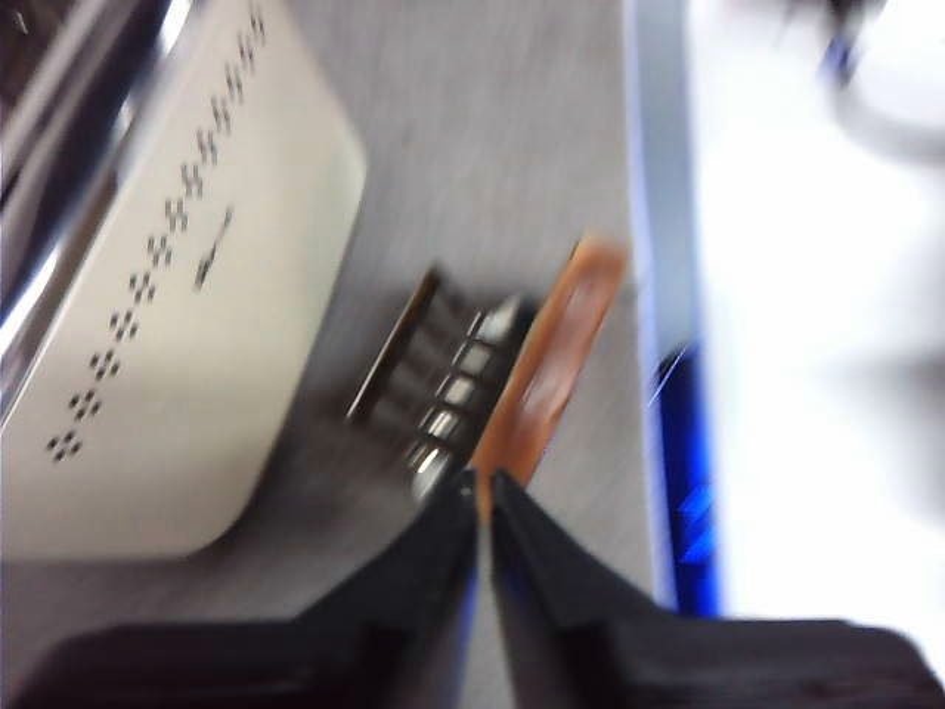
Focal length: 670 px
Q: Hand placement for shoving the toaster at <176, 325> toward the gripper: left or right side of it, from the camera's view?
A: left
Q: In the camera's image, would moving the bread at <558, 362> straight to the right head it toward the toaster at <176, 325>?
A: no
